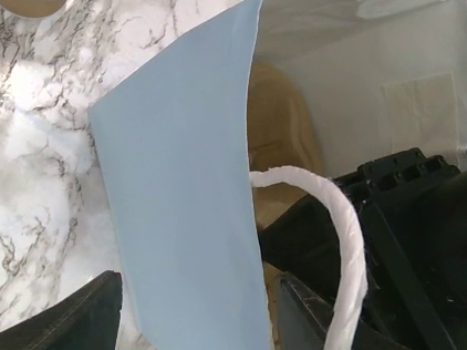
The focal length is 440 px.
Are the gripper and the bag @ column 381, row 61 aligned to within 4 cm? Yes or no?
no

How much farther forward along the approach axis is the bag than the fingertips in cm? Reply in plain English.
15.2 cm more.

